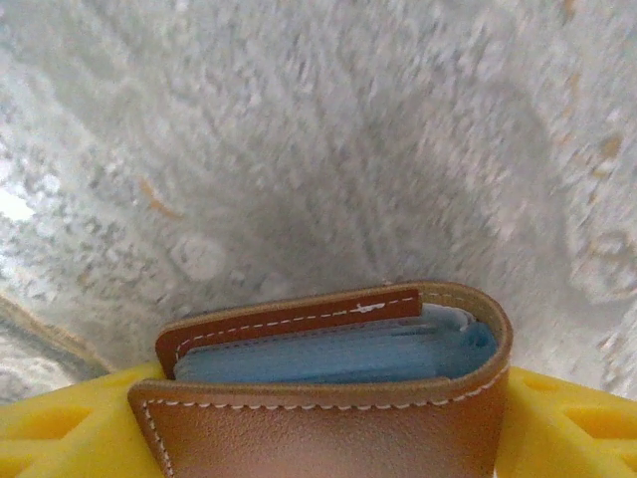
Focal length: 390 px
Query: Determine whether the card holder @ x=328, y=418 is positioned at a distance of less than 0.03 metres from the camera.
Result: Nope.
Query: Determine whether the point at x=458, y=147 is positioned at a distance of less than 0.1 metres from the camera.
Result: Yep.
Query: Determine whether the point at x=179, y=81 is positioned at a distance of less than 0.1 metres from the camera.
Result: Yep.
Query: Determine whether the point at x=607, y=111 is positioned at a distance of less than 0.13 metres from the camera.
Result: Yep.
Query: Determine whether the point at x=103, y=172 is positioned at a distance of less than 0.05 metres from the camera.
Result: Nope.
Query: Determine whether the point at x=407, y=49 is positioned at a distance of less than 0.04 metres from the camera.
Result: Nope.
